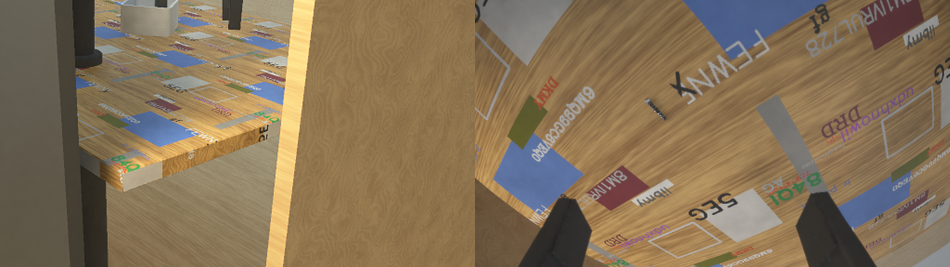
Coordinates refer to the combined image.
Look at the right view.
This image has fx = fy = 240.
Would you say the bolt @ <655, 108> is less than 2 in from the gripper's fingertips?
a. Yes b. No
b
